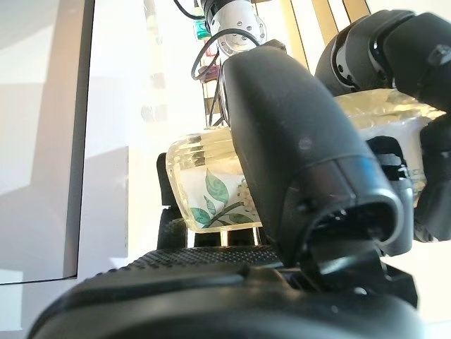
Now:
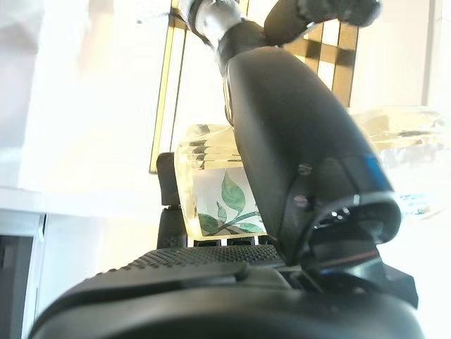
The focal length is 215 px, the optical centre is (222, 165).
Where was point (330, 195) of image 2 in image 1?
on the gripper
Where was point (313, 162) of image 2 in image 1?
on the gripper
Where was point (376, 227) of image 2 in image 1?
on the gripper
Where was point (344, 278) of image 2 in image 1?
on the gripper
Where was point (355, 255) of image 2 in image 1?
on the gripper
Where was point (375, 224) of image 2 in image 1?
on the gripper
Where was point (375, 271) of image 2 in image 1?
on the gripper
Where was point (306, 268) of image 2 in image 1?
on the gripper
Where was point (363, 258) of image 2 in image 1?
on the gripper
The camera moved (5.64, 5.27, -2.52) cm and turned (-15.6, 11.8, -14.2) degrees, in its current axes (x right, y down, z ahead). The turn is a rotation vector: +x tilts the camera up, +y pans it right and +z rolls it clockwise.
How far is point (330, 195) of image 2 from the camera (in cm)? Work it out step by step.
In image 1: it moves with the camera, so can't triangulate
Depth by eye ~ 4.6 cm
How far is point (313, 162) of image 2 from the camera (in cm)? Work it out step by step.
In image 1: it moves with the camera, so can't triangulate
Depth by eye ~ 5.0 cm
